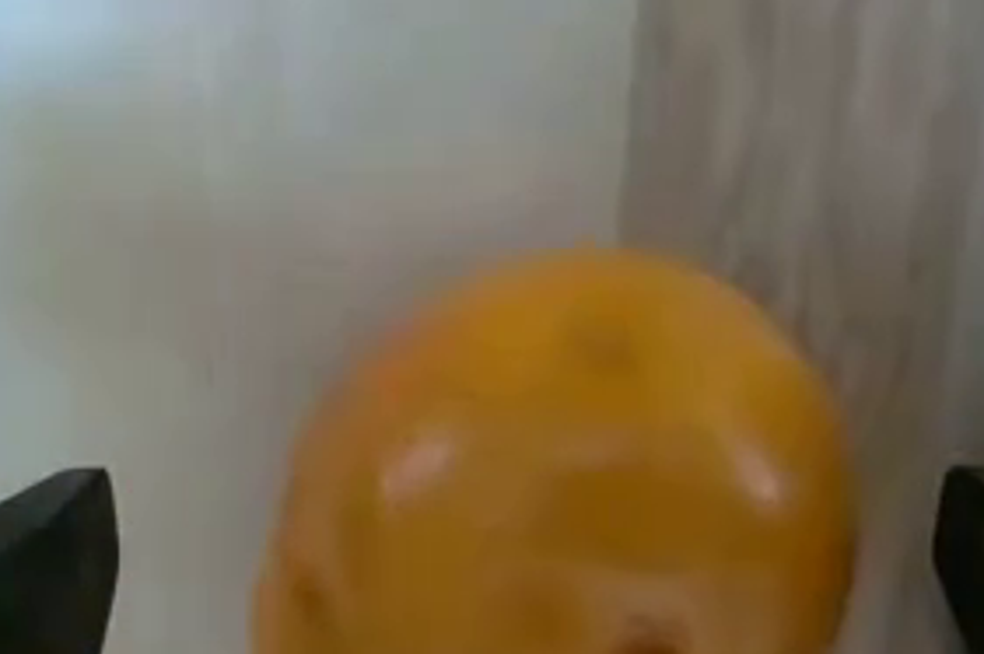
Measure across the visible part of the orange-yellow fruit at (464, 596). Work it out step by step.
Actual span ≈ 5.9 cm
Opposite edges: (253, 596), (849, 596)
Span in pixels = 849 - 253 = 596 px
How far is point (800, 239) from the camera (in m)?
0.149
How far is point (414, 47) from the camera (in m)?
0.139
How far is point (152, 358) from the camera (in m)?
0.148
